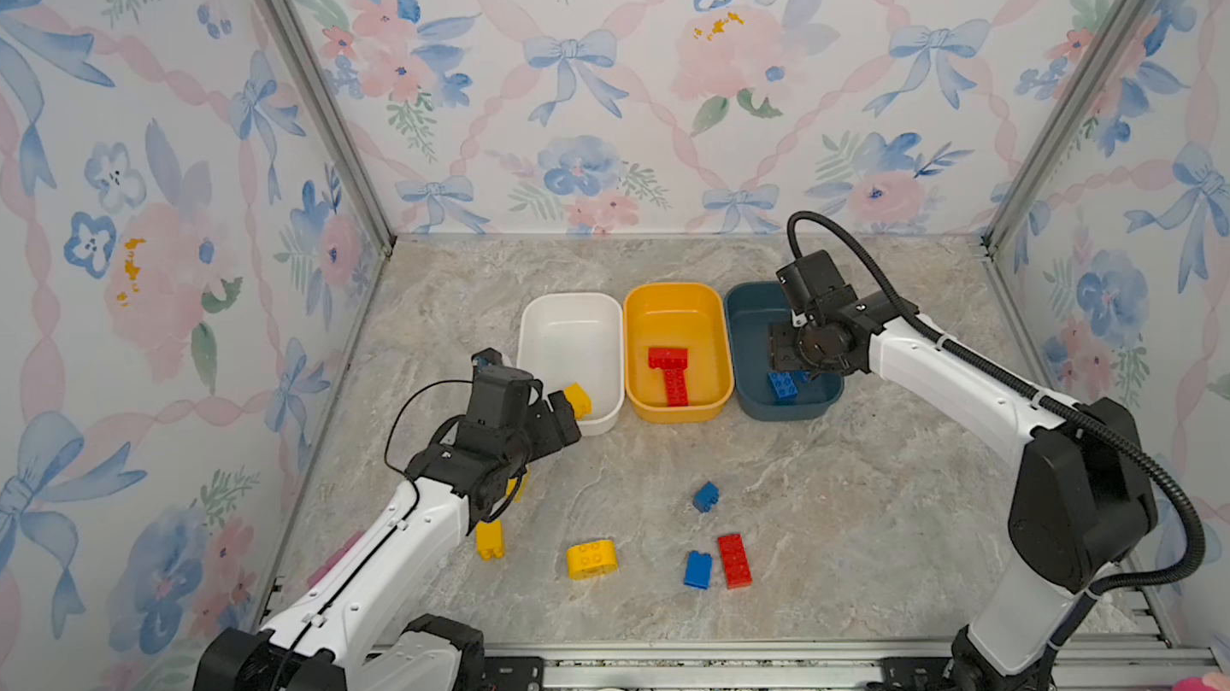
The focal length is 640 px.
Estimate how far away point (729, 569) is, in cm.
83.3
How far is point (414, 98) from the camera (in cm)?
103.6
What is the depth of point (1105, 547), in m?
0.484
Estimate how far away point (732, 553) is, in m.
0.848
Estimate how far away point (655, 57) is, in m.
0.997
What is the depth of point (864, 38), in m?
0.968
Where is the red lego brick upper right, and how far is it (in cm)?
(659, 357), 102.8 cm
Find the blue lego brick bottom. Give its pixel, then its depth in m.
(697, 574), 0.836 m
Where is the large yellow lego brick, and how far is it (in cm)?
(596, 558), 82.1 cm
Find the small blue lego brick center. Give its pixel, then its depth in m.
(709, 494), 0.897 m
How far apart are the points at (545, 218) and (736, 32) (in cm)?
49.7
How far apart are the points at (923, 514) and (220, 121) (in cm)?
107.0
